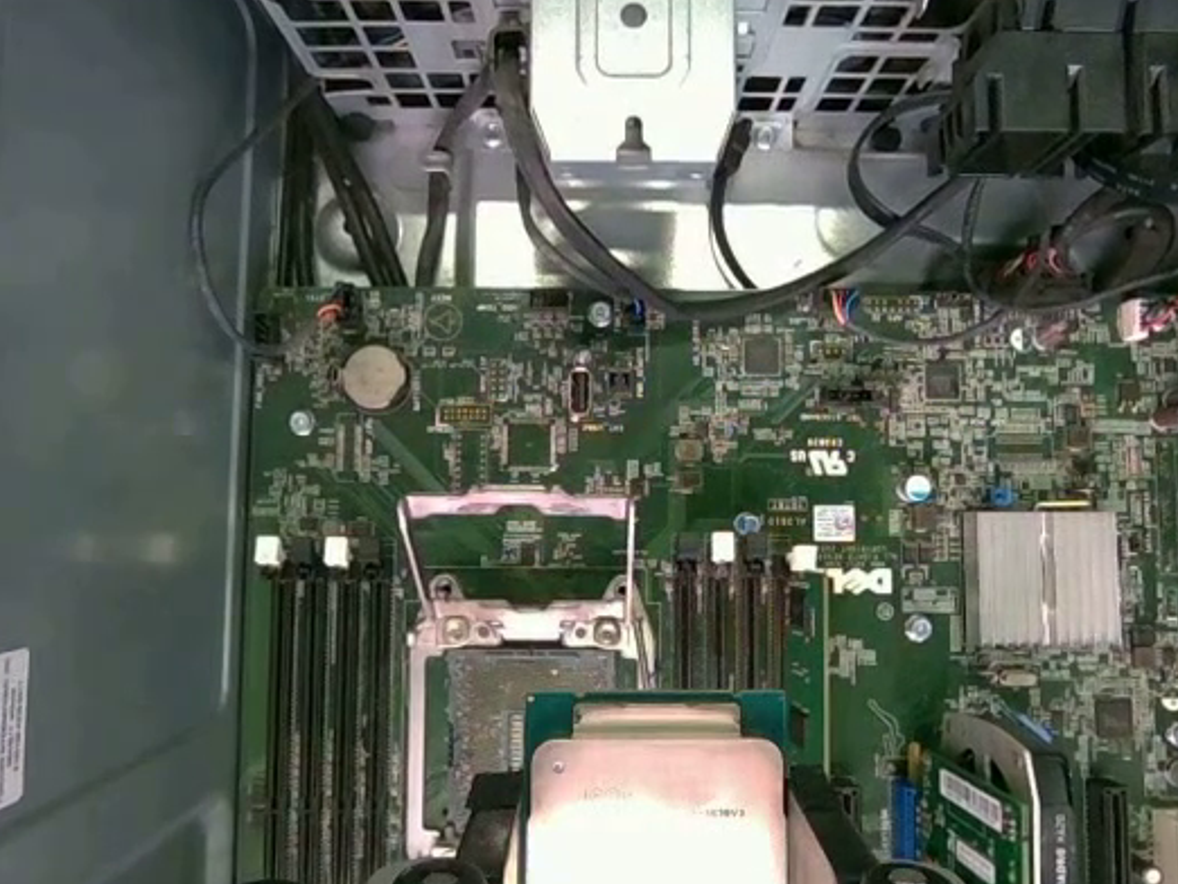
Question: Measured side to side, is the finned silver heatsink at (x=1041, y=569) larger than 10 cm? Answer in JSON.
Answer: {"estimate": false}

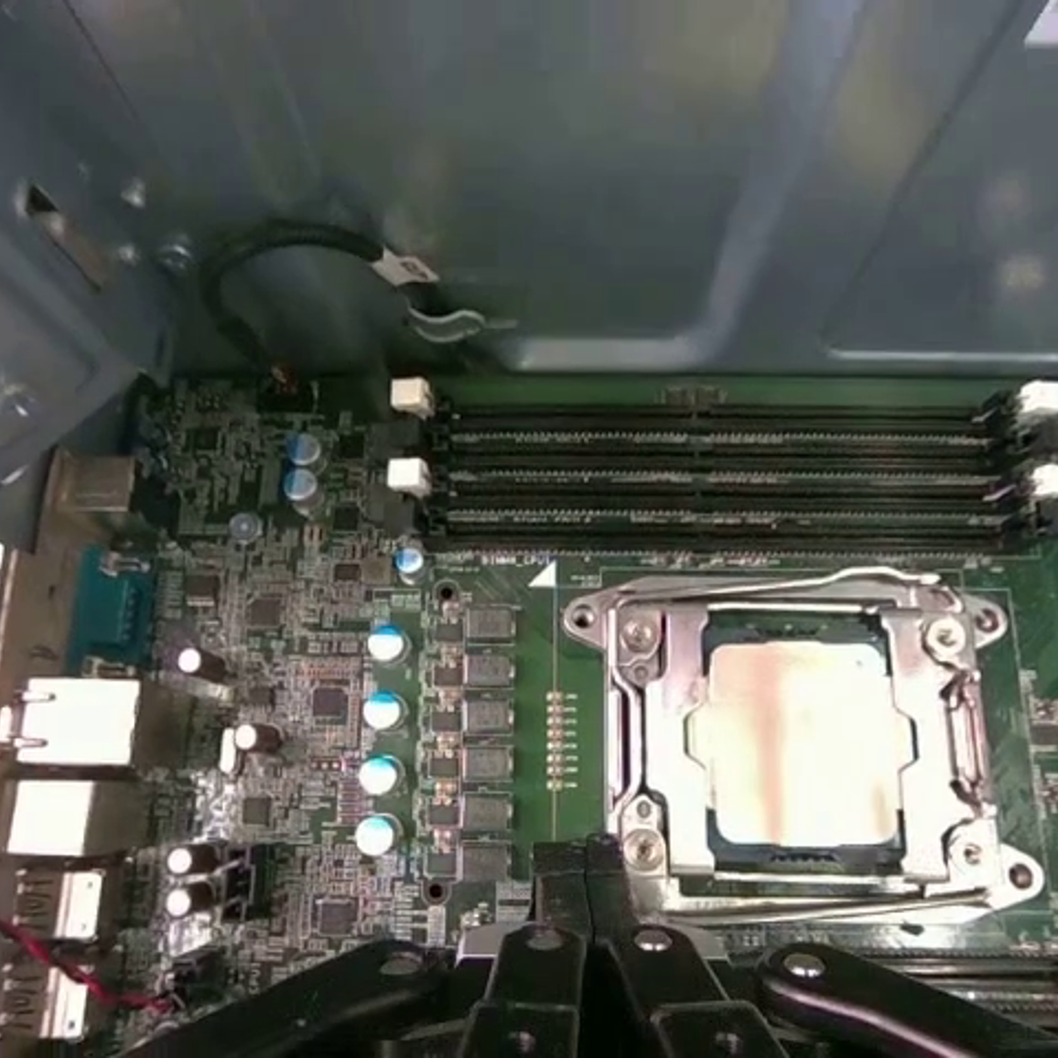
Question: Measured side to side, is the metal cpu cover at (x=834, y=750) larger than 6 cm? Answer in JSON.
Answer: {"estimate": true}

